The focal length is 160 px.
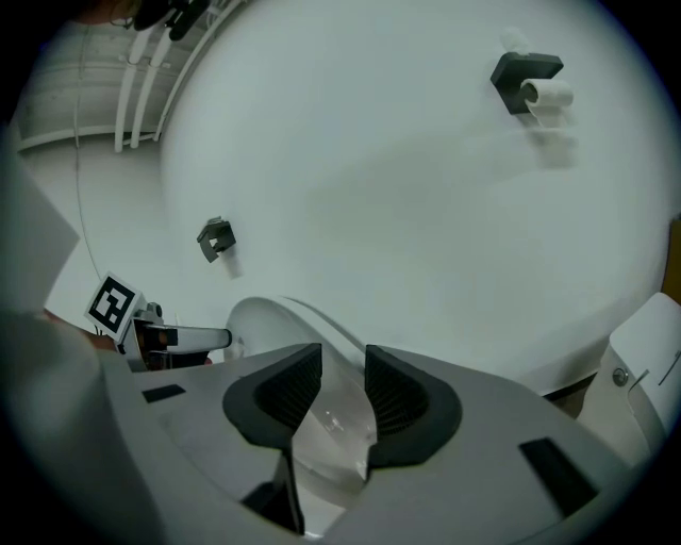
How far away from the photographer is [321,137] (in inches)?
13.52

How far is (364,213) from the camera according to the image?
36.6cm

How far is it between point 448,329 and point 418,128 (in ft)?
1.59

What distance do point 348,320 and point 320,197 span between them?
1.211ft

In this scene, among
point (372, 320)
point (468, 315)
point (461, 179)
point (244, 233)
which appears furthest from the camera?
point (244, 233)

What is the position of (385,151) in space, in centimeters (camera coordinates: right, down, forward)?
(9.7, -25.0, 30.2)

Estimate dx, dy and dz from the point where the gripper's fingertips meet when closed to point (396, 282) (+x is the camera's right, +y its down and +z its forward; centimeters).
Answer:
(14.4, -1.2, 27.9)

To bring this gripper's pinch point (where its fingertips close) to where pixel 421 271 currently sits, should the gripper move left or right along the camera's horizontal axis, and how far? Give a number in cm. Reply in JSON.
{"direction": "right", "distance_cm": 19.5}

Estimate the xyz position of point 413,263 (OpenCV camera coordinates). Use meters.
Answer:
(0.167, -0.006, 0.354)

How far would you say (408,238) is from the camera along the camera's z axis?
343 millimetres

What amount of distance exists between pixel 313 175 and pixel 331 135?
11.0 cm

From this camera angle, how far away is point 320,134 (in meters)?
0.34

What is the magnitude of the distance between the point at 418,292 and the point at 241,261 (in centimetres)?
68.4

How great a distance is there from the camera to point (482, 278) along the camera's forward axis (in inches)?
11.61

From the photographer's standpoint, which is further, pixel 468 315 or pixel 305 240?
pixel 305 240

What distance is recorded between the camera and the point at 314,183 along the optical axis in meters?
0.39

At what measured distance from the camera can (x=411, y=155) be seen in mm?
284

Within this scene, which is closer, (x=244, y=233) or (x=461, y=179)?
(x=461, y=179)

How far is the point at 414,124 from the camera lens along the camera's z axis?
0.841 ft

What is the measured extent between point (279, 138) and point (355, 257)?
16.51 inches

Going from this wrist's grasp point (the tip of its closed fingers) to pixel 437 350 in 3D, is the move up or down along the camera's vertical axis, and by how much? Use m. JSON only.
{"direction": "down", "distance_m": 0.193}

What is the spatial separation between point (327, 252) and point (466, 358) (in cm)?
51.4

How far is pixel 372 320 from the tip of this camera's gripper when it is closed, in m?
0.37

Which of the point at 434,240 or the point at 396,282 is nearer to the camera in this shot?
the point at 434,240

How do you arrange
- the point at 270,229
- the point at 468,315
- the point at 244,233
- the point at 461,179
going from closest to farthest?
the point at 461,179 < the point at 468,315 < the point at 270,229 < the point at 244,233

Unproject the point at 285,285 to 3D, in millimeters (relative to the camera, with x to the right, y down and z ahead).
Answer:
(-198, 70, 554)

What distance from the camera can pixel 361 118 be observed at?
0.961ft
